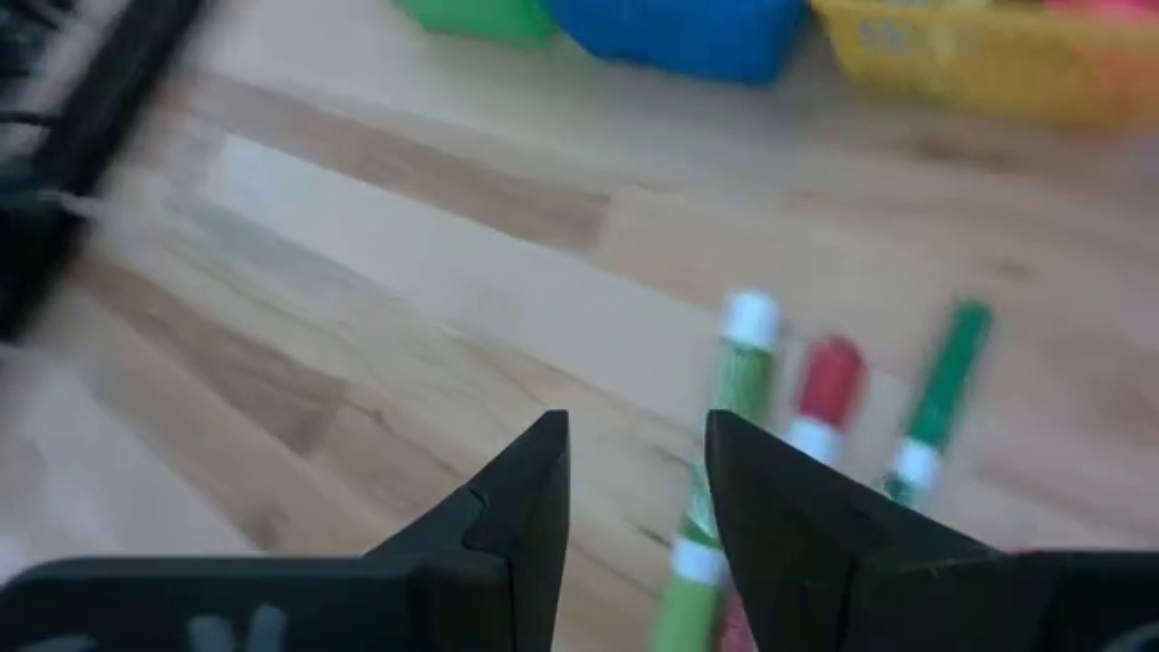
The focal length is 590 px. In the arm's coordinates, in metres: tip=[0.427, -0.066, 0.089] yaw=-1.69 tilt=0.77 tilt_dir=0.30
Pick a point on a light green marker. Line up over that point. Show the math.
Light green marker: at (690, 605)
Where the gripper would land: (723, 476)
Error right in the image ≈ -0.010 m
Error up in the image ≈ -0.039 m
Image right, in the arm's axes = (cos(yaw), sin(yaw)) = (cos(-1.69), sin(-1.69)) = (-0.119, -0.993)
Image up, in the arm's axes = (-sin(yaw), cos(yaw)) = (0.993, -0.119)
Move = error right × image right + error up × image up = -0.010 × (-0.119, -0.993) + (-0.039) × (0.993, -0.119) = (-0.038, 0.015) m
New position = tip + move = (0.427, -0.066) + (-0.038, 0.015) = (0.389, -0.051) m
Distance to move = √((-0.038)² + 0.015²) = 0.041 m
Already lined up (within 0.02 m)? 0.041 ≥ 0.02, so no
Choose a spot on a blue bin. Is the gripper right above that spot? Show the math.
Blue bin: at (718, 38)
Where the gripper would land: (723, 476)
Error right in the image ≈ 0.014 m
Error up in the image ≈ 0.153 m
Image right, in the arm's axes = (cos(yaw), sin(yaw)) = (cos(-1.69), sin(-1.69)) = (-0.119, -0.993)
Image up, in the arm's axes = (-sin(yaw), cos(yaw)) = (0.993, -0.119)
Move = error right × image right + error up × image up = 0.014 × (-0.119, -0.993) + 0.153 × (0.993, -0.119) = (0.150, -0.032) m
New position = tip + move = (0.427, -0.066) + (0.150, -0.032) = (0.577, -0.098) m
Distance to move = √(0.150² + (-0.032)²) = 0.153 m
Lined up (within 0.02 m)? 0.153 ≥ 0.02, so no
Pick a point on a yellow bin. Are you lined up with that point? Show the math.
Yellow bin: at (1020, 62)
Where the gripper would land: (723, 476)
Error right in the image ≈ 0.098 m
Error up in the image ≈ 0.109 m
Image right, in the arm's axes = (cos(yaw), sin(yaw)) = (cos(-1.69), sin(-1.69)) = (-0.119, -0.993)
Image up, in the arm's axes = (-sin(yaw), cos(yaw)) = (0.993, -0.119)
Move = error right × image right + error up × image up = 0.098 × (-0.119, -0.993) + 0.109 × (0.993, -0.119) = (0.097, -0.110) m
New position = tip + move = (0.427, -0.066) + (0.097, -0.110) = (0.524, -0.176) m
Distance to move = √(0.097² + (-0.110)²) = 0.147 m
Lined up (within 0.02 m)? 0.147 ≥ 0.02, so no
